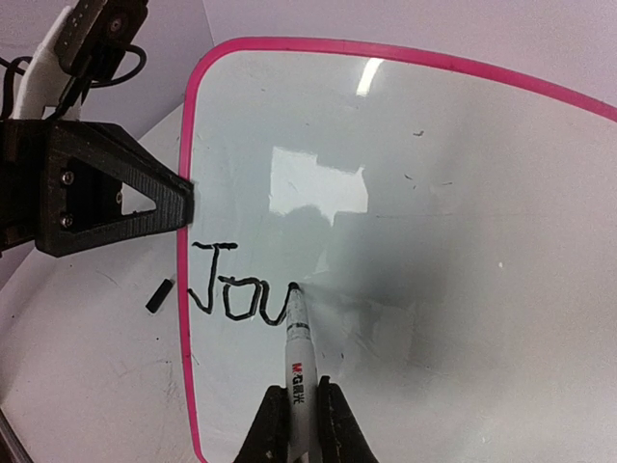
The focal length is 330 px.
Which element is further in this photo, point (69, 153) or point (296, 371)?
point (69, 153)

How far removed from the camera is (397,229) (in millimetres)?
126

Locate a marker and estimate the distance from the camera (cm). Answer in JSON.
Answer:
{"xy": [297, 346], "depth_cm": 10.7}

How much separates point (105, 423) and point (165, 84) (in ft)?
2.098

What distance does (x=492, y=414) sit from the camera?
0.140m

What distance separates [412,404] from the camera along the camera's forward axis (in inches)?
5.84

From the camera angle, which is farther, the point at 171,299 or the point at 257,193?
the point at 171,299

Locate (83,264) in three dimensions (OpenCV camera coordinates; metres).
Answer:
(-0.308, 0.045, 0.400)

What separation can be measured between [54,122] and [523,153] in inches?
7.81

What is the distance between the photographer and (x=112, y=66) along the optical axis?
0.469 feet

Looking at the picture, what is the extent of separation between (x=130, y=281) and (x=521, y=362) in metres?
0.402

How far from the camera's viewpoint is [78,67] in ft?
0.408

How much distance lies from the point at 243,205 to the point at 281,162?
0.025m

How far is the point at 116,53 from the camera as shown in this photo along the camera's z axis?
0.139 meters

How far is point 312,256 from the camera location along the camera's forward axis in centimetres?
13.7

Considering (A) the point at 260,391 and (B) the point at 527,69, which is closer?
(A) the point at 260,391

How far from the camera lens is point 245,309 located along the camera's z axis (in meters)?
0.153

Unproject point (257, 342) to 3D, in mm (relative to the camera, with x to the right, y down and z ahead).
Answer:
(-22, 54, 157)
